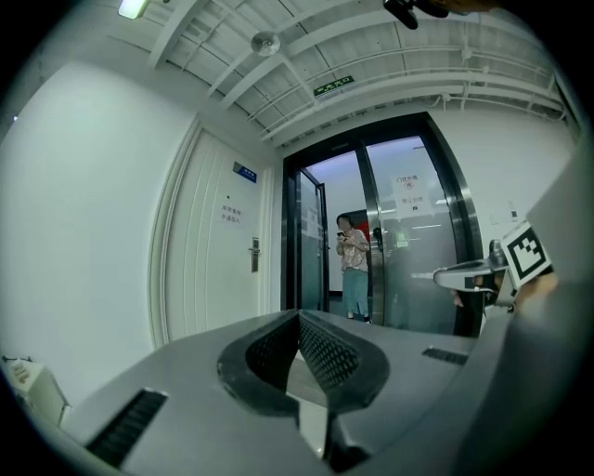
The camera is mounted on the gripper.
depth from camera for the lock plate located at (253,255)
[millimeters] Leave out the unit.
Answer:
1306
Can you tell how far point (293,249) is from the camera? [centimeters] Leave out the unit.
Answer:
158.3
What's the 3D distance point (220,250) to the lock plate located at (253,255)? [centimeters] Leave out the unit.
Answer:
34.4
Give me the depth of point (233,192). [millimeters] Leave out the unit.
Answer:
1181
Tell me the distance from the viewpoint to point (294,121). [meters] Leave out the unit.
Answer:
1.293
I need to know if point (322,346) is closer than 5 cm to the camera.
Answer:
No
